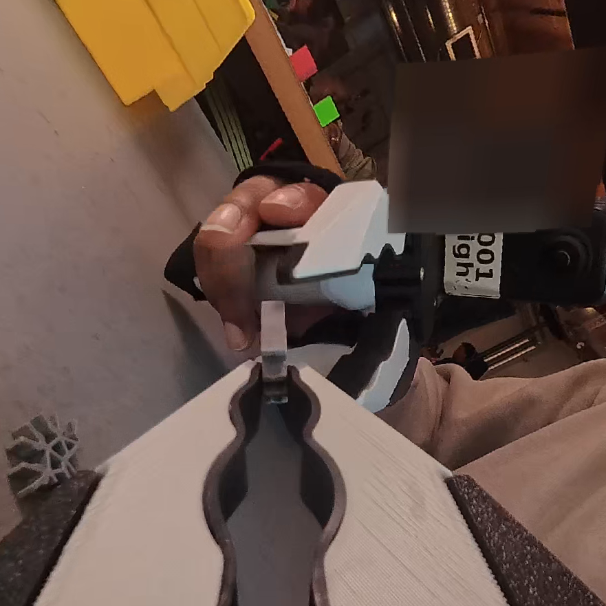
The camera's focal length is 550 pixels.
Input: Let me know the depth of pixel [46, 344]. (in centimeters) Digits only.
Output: 18.8
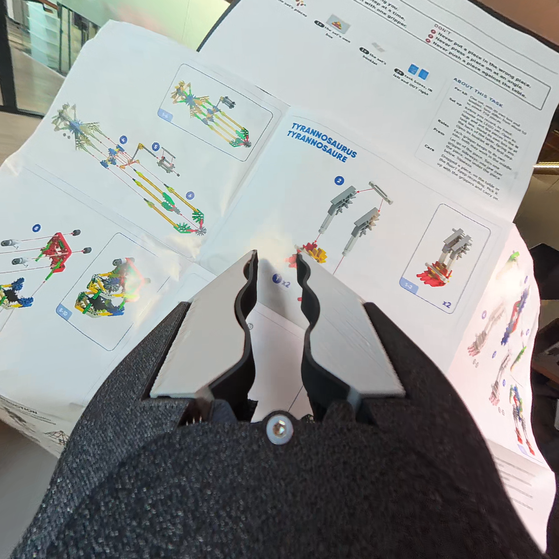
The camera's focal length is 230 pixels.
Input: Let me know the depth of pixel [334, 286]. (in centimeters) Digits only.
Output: 10.5
